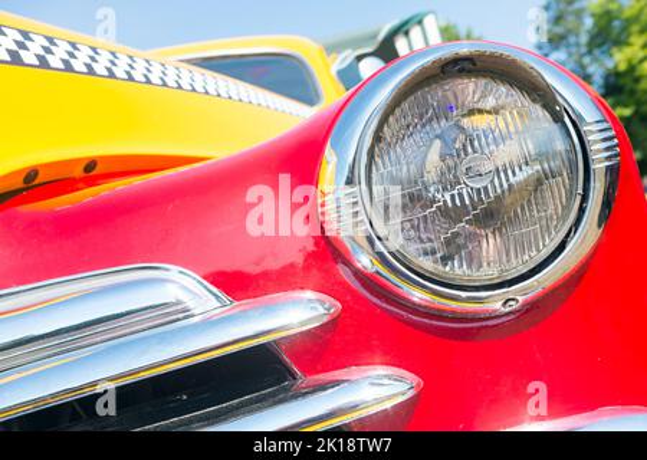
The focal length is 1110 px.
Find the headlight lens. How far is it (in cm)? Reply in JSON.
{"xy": [473, 180], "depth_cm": 89.5}
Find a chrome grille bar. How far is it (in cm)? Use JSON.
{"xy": [331, 404], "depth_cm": 87.9}
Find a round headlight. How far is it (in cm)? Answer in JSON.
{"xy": [469, 178], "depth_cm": 89.5}
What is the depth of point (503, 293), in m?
0.888
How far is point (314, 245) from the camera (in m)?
0.912
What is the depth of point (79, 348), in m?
0.892
